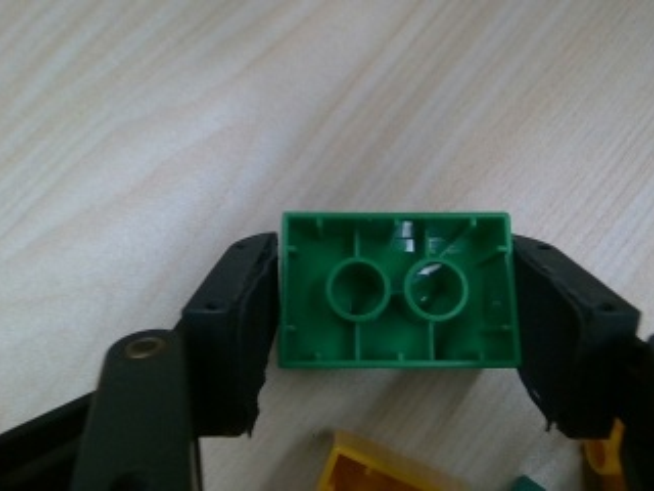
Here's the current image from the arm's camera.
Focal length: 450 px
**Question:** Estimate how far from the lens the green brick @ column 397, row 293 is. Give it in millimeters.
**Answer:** about 88 millimeters

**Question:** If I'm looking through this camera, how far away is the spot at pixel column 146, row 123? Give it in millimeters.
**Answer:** about 127 millimeters

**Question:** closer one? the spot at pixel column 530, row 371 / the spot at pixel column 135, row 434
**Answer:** the spot at pixel column 135, row 434

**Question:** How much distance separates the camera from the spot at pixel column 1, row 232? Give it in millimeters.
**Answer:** about 122 millimeters

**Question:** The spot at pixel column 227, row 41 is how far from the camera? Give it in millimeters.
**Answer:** about 132 millimeters

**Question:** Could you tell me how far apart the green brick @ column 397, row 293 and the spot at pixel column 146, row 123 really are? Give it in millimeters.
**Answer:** about 88 millimeters

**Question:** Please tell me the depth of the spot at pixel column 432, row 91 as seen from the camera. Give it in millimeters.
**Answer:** about 126 millimeters

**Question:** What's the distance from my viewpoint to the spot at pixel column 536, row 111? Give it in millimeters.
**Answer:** about 123 millimeters

